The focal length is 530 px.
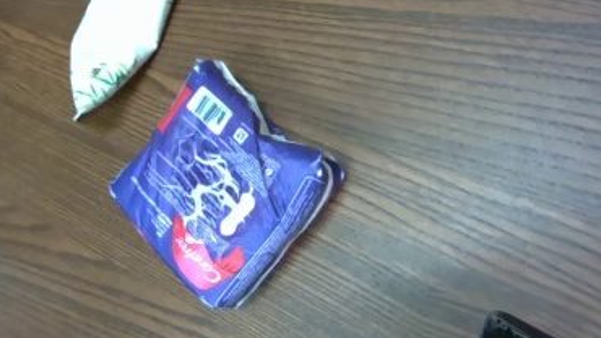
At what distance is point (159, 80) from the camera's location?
0.437 metres

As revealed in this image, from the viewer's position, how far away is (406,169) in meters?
0.372

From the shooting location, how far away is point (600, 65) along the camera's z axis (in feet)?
1.147

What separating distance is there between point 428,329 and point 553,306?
0.073 m

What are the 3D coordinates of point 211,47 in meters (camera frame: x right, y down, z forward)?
(-0.074, -0.100, 0.427)

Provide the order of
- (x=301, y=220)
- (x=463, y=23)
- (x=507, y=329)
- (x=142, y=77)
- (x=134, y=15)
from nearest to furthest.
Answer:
1. (x=507, y=329)
2. (x=301, y=220)
3. (x=463, y=23)
4. (x=134, y=15)
5. (x=142, y=77)

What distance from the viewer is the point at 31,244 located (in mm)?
454

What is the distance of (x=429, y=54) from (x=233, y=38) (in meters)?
0.152

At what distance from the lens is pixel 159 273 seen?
414 mm

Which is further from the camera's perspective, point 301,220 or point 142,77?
point 142,77

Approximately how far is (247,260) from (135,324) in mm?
141

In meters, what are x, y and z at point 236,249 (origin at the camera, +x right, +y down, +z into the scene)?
(-0.042, 0.051, 0.337)

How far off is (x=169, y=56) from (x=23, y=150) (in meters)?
0.175

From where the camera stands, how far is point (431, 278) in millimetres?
359

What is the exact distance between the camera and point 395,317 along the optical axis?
36.2cm

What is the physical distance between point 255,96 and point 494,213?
18.5 cm

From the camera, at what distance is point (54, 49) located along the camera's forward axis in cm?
47.6

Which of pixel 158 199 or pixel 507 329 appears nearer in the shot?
pixel 507 329

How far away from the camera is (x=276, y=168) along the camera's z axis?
33.6cm

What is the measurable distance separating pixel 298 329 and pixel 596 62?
0.256 meters

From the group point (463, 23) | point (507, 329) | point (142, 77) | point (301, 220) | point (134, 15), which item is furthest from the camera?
point (142, 77)

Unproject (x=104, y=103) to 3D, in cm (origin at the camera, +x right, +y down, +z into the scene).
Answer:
(-17.5, -5.9, 45.0)

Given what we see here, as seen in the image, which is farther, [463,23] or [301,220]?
[463,23]
